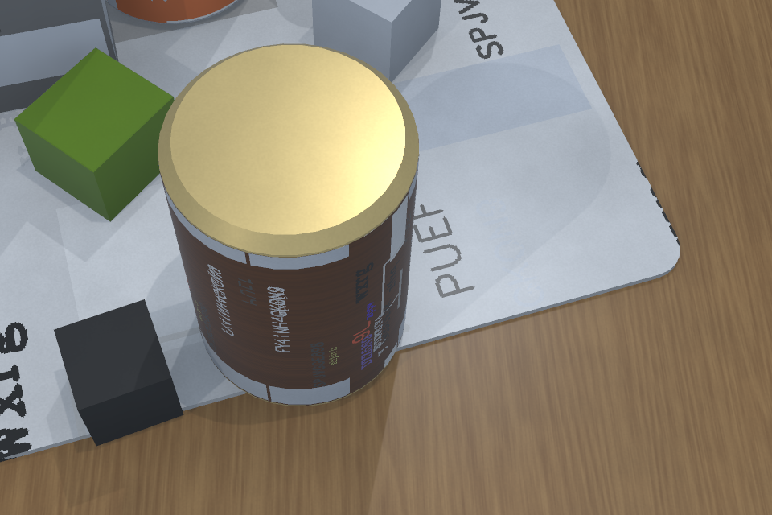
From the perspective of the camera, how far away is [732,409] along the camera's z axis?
0.406 m

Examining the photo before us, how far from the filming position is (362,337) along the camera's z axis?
364mm

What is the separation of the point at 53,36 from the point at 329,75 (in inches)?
5.90

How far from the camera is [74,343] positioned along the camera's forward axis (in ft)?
1.231

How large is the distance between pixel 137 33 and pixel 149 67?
1.9 cm

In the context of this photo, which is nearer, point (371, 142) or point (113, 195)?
point (371, 142)

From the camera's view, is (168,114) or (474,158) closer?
(168,114)

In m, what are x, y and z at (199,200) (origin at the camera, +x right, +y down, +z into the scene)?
(-0.050, -0.015, 0.310)

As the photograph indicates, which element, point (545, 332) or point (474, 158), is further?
point (474, 158)

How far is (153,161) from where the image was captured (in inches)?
17.23

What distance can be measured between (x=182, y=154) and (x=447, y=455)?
145mm

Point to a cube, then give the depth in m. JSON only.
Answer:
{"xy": [118, 372], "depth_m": 0.370}

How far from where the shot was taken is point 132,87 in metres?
0.426

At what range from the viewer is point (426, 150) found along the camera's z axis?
17.95 inches

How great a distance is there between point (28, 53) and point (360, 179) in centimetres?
18.5

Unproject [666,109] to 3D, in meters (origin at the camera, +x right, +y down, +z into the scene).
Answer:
(0.116, -0.061, 0.473)

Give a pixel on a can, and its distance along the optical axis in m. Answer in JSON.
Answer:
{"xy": [293, 217], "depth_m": 0.308}

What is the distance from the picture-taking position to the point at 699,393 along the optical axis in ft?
1.339

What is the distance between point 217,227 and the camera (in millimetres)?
308
